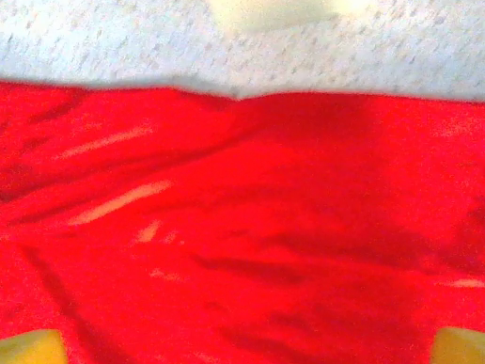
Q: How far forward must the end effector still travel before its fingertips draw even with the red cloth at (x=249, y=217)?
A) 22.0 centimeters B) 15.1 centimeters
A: B
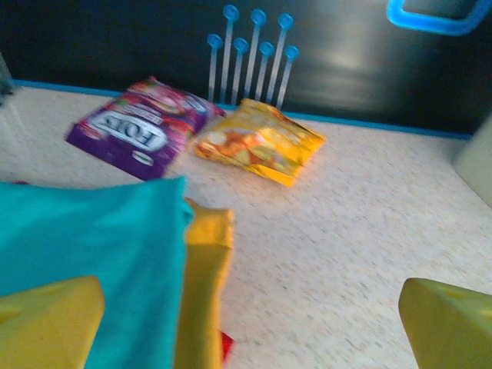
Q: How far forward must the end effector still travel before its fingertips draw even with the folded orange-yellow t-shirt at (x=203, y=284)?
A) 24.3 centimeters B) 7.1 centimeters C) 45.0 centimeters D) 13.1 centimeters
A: B
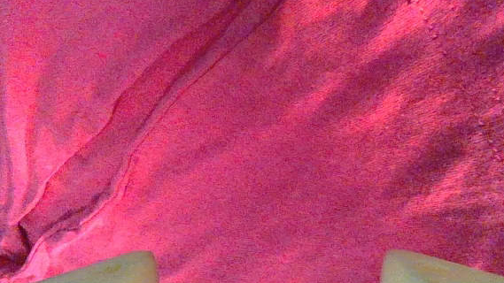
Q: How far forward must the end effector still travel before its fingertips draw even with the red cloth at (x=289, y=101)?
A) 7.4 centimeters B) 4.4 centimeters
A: B
